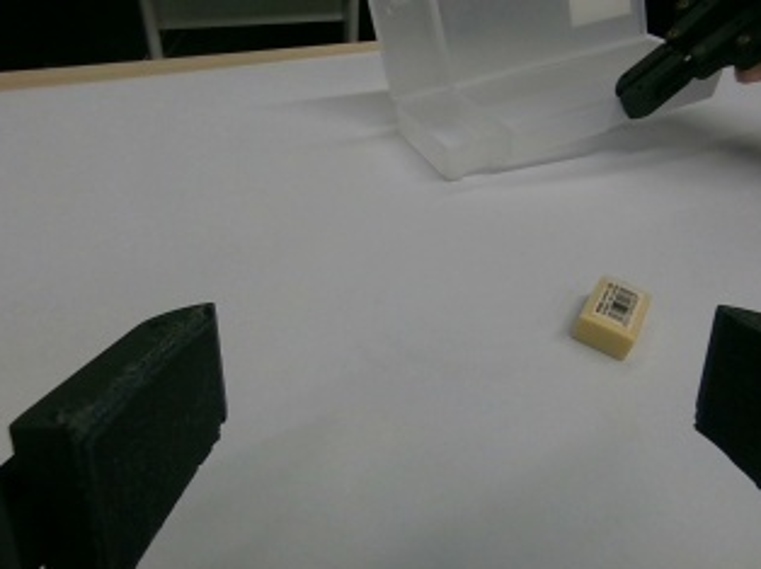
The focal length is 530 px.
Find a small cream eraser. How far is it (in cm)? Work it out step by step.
Location: (609, 318)
Edges: (585, 303), (639, 331)
Size in pixels = √((639 − 585)² + (331 − 303)²) = 61 px
Real size ≈ 2.3 cm
Depth = focal length × real size ÷ size in pixels = 530 × 2.3 ÷ 61 = 20.0 cm
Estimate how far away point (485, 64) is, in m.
0.361
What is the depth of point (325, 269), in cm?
23.7
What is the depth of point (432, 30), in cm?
30.3
